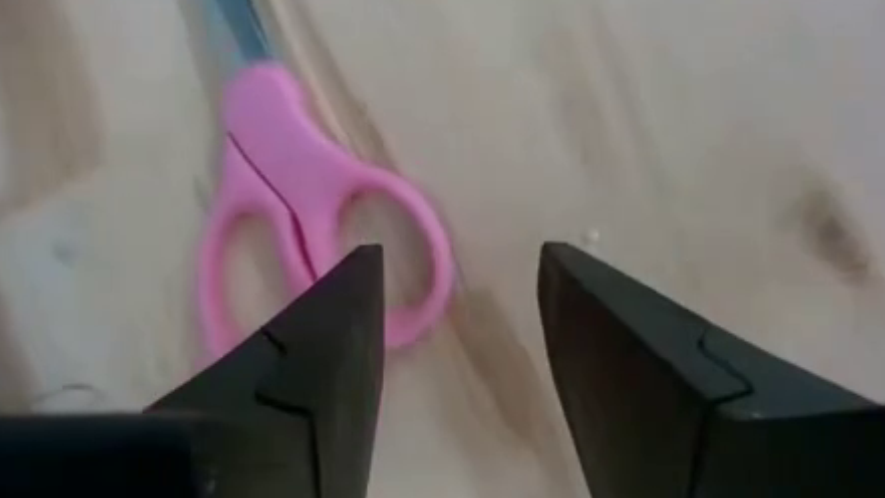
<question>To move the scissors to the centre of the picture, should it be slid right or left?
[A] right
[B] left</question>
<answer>[A] right</answer>
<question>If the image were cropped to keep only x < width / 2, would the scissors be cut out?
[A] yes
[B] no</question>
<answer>[B] no</answer>
